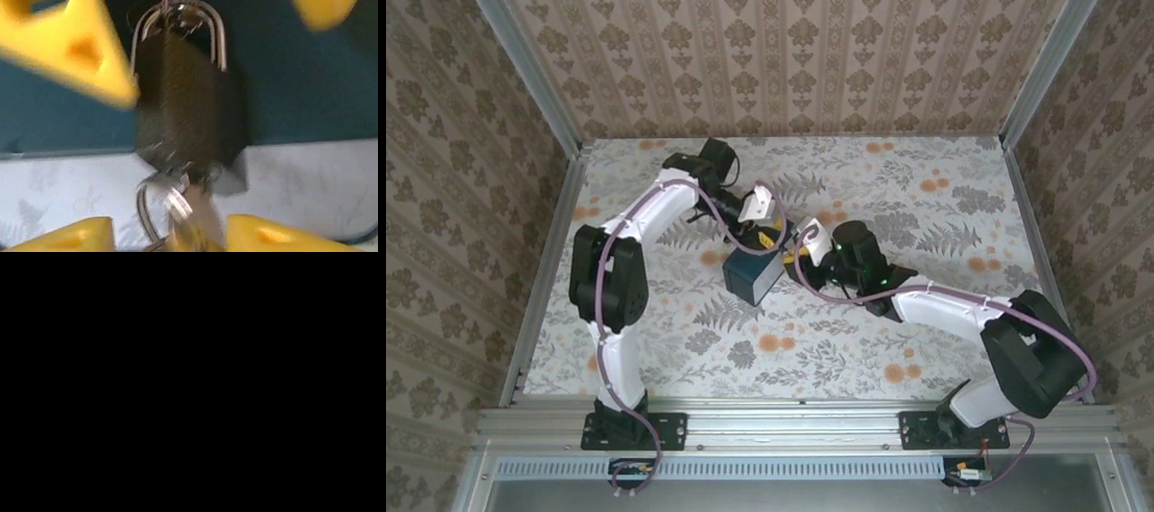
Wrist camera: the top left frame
The arm's lateral step to align the jaws with the key at [196, 243] is 0.005 meters right.
Aiming the tool tip at the padlock at [191, 99] without moving forward requires 0.005 meters right and 0.023 meters up.
The gripper's vertical error to the box at [350, 76], expressed in its own frame, is 0.015 meters up.
For the fingertips to be even with the padlock at [191, 99], the arm must advance 0.016 meters.
